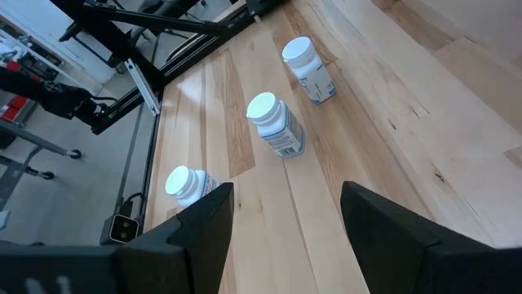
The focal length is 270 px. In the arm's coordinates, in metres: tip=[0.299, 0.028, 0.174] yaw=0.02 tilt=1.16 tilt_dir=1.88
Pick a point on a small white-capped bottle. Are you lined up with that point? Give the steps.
Small white-capped bottle: pixel (191, 184)
Going straight down, the gripper lands at: (391, 289)
Gap right in the image ≈ -0.181 m
Gap up in the image ≈ 0.123 m
Image right, in the arm's axes = (cos(yaw), sin(yaw)) = (cos(0.02), sin(0.02)) = (1.000, 0.020)
Image up, in the arm's axes = (-sin(yaw), cos(yaw)) = (-0.020, 1.000)
Move = gap right · image right + gap up · image up = -0.181 · (1.000, 0.020) + 0.123 · (-0.020, 1.000) = (-0.183, 0.119) m
Target = tip + move = (0.299, 0.028) + (-0.183, 0.119) = (0.116, 0.147) m
Distance to move = √((-0.183)² + 0.119²) = 0.218 m
Lined up (within 0.02 m)? 0.218 ≥ 0.02, so no
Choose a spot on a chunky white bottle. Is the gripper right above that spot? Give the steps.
Chunky white bottle: pixel (302, 58)
Going straight down, the gripper lands at: (391, 289)
Gap right in the image ≈ -0.012 m
Gap up in the image ≈ 0.244 m
Image right, in the arm's axes = (cos(yaw), sin(yaw)) = (cos(0.02), sin(0.02)) = (1.000, 0.020)
Image up, in the arm's axes = (-sin(yaw), cos(yaw)) = (-0.020, 1.000)
Move = gap right · image right + gap up · image up = -0.012 · (1.000, 0.020) + 0.244 · (-0.020, 1.000) = (-0.017, 0.244) m
Target = tip + move = (0.299, 0.028) + (-0.017, 0.244) = (0.282, 0.272) m
Distance to move = √((-0.017)² + 0.244²) = 0.245 m
Lined up (within 0.02 m)? 0.245 ≥ 0.02, so no
